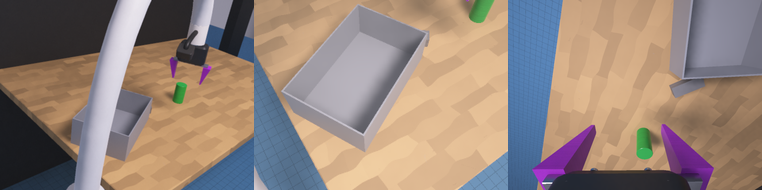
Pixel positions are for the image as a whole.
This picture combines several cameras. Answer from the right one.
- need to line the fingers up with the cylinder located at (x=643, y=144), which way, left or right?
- Right
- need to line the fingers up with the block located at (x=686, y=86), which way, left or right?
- Right
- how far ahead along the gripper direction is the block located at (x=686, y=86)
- Approx. 126 mm
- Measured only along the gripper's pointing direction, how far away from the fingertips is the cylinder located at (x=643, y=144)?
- Approx. 94 mm
